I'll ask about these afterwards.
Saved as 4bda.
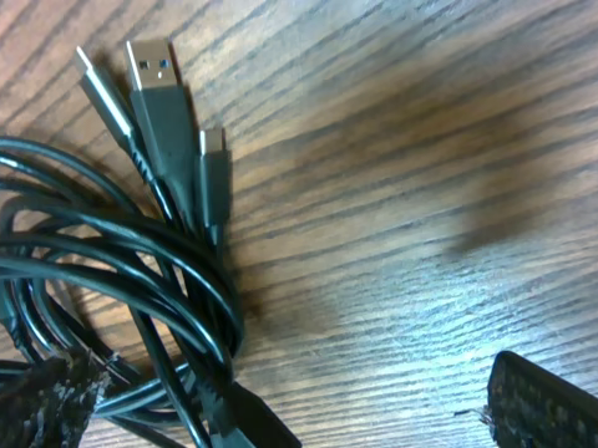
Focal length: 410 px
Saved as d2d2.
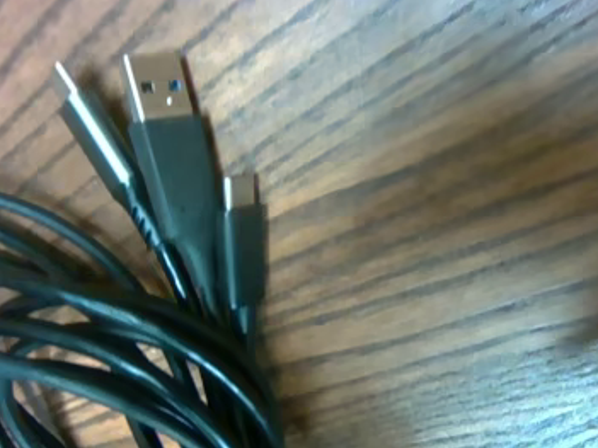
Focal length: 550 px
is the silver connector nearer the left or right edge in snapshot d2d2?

left

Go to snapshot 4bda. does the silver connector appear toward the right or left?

left

